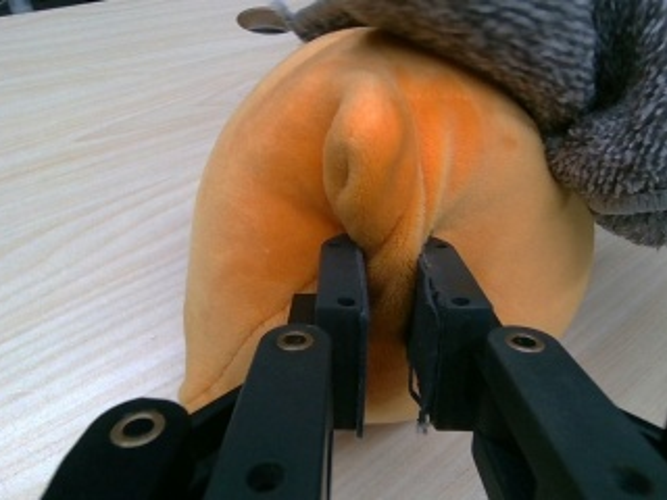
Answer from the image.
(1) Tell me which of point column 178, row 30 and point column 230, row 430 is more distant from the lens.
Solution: point column 178, row 30
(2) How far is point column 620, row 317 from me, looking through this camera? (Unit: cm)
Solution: 20.4
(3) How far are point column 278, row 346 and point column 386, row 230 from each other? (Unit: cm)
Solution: 3.8
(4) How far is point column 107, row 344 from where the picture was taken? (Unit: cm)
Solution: 17.8
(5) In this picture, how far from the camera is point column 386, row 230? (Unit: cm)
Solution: 9.6
